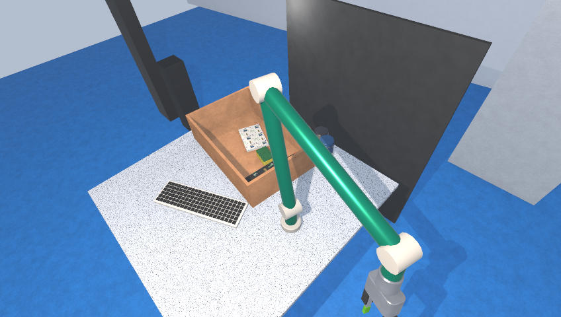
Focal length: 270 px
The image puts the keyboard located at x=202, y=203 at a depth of 1.3 m.
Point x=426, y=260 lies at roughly 1.9 m from the camera.
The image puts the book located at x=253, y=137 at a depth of 1.5 m.
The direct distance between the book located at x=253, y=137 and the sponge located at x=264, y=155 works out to 0.2 m.
